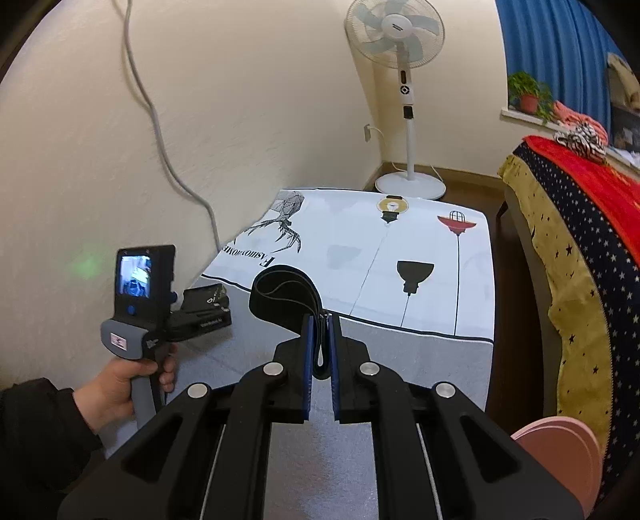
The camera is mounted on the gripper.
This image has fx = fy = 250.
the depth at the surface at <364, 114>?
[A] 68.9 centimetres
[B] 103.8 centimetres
B
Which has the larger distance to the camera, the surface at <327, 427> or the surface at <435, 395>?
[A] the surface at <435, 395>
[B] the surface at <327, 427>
B
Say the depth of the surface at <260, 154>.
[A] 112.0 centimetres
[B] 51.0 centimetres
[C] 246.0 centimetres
B
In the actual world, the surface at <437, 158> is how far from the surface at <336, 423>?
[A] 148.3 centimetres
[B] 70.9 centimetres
A
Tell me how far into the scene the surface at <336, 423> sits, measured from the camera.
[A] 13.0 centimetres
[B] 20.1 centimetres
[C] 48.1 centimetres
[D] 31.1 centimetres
B
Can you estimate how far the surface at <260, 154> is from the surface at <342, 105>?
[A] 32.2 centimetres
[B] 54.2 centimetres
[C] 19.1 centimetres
B
